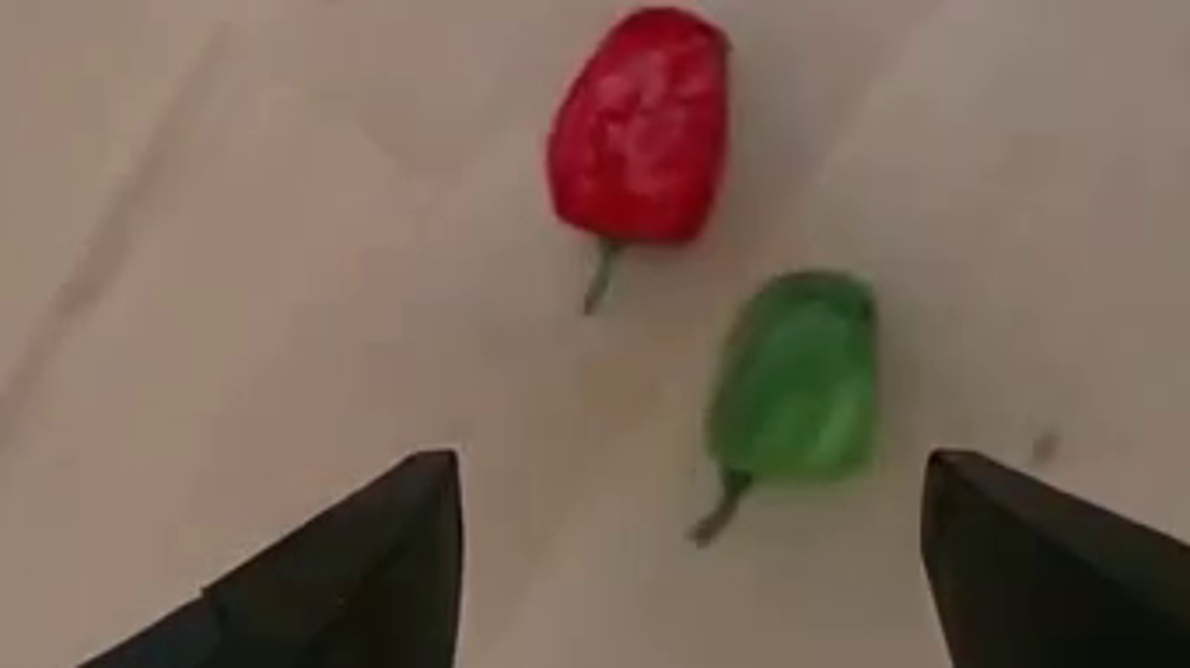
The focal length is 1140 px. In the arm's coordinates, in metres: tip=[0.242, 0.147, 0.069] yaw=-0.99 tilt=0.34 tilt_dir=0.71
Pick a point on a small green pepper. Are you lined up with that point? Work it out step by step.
Small green pepper: at (799, 372)
Going straight down, the gripper lands at: (679, 443)
Offset right in the image ≈ 0.016 m
Offset up in the image ≈ 0.012 m
Image right, in the arm's axes = (cos(yaw), sin(yaw)) = (cos(-0.99), sin(-0.99)) = (0.549, -0.836)
Image up, in the arm's axes = (-sin(yaw), cos(yaw)) = (0.836, 0.549)
Move = offset right × image right + offset up × image up = 0.016 × (0.549, -0.836) + 0.012 × (0.836, 0.549) = (0.019, -0.007) m
Goal = tip + move = (0.242, 0.147) + (0.019, -0.007) = (0.261, 0.140) m
Length of the move = √(0.019² + (-0.007)²) = 0.02025 m
Lined up (within 0.02 m)? 0.02025 ≥ 0.02, so no
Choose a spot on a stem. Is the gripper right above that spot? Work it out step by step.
Stem: at (712, 522)
Going straight down, the gripper lands at: (679, 443)
Offset right in the image ≈ 0.005 m
Offset up in the image ≈ -0.012 m
Image right, in the arm's axes = (cos(yaw), sin(yaw)) = (cos(-0.99), sin(-0.99)) = (0.549, -0.836)
Image up, in the arm's axes = (-sin(yaw), cos(yaw)) = (0.836, 0.549)
Move = offset right × image right + offset up × image up = 0.005 × (0.549, -0.836) + (-0.012) × (0.836, 0.549) = (-0.007, -0.011) m
Goal = tip + move = (0.242, 0.147) + (-0.007, -0.011) = (0.235, 0.136) m
Length of the move = √((-0.007)² + (-0.011)²) = 0.013 m
Lined up (within 0.02 m)? 0.013 < 0.02, so yes
